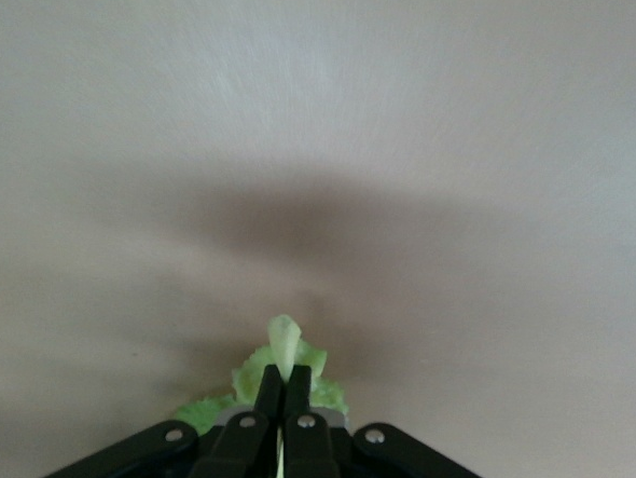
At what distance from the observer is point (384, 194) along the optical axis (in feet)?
0.648

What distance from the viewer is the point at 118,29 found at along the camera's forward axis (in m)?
0.178

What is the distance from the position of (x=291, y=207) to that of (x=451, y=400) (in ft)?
0.441

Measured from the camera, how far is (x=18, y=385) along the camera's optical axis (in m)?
0.211

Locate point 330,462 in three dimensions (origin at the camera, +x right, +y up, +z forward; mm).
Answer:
(3, -51, 94)

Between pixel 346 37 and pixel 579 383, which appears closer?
pixel 346 37

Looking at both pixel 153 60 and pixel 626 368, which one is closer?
pixel 153 60

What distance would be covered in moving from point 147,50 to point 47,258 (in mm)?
108

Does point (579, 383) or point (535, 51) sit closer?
point (535, 51)

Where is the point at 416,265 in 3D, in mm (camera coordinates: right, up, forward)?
(49, -13, 206)

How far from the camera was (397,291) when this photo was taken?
0.684 feet

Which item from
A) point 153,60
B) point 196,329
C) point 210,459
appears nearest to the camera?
point 210,459

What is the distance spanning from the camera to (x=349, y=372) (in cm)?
21.7

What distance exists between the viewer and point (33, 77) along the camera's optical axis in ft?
0.592

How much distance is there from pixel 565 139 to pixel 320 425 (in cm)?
17.2

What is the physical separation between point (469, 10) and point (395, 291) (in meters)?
0.132

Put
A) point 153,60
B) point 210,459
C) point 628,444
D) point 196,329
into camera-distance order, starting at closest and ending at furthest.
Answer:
1. point 210,459
2. point 153,60
3. point 196,329
4. point 628,444

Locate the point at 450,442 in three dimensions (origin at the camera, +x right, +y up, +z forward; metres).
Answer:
(0.073, -0.113, 0.229)

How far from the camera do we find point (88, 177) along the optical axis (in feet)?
0.624

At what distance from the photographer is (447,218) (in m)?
0.201

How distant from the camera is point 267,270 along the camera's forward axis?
0.203m

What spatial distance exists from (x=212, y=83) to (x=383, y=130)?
7.9 cm

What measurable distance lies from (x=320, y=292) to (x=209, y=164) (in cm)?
8.1
